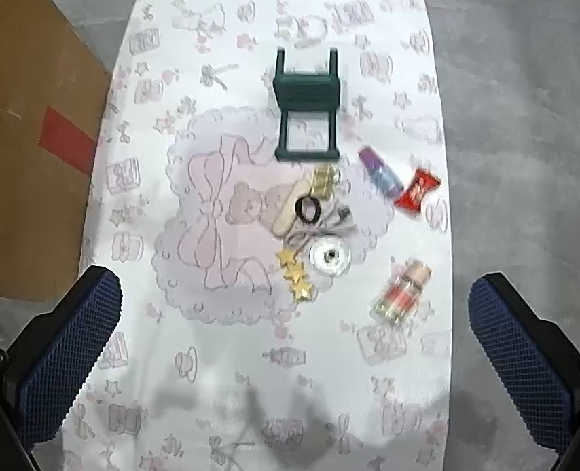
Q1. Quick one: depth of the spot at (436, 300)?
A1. around 37.9 centimeters

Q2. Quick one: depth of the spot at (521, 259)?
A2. around 37.6 centimeters

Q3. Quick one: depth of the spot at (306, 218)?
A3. around 40.1 centimeters

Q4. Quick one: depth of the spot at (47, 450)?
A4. around 38.5 centimeters

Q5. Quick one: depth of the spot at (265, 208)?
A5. around 41.3 centimeters

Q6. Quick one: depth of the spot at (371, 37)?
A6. around 43.9 centimeters

